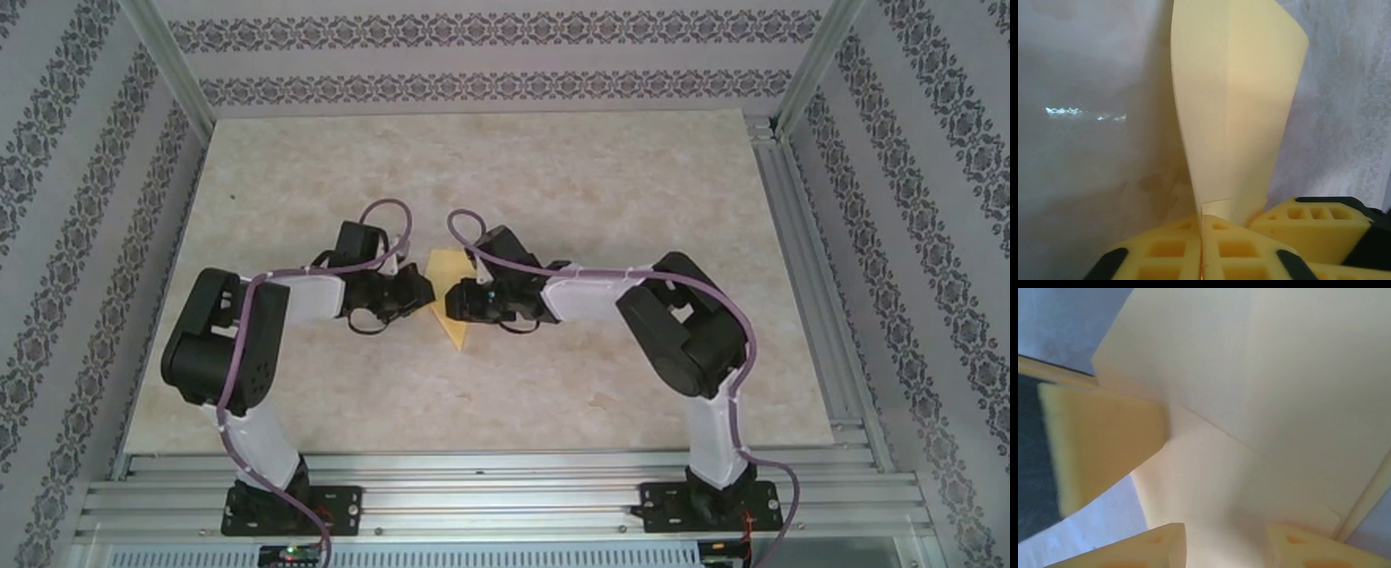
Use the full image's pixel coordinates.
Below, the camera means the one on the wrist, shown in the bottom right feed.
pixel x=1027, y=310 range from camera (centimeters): 19.5
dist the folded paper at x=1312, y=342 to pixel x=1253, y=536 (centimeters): 6.0
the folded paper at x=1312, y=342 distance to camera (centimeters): 8.6
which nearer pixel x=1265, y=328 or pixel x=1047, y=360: pixel x=1265, y=328
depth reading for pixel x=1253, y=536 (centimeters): 9.8
